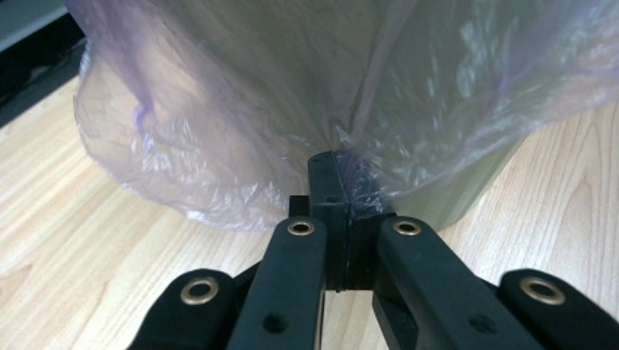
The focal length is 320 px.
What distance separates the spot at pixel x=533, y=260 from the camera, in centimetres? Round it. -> 17 centimetres
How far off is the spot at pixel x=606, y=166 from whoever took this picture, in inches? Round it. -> 8 inches
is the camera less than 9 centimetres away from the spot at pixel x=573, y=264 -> no
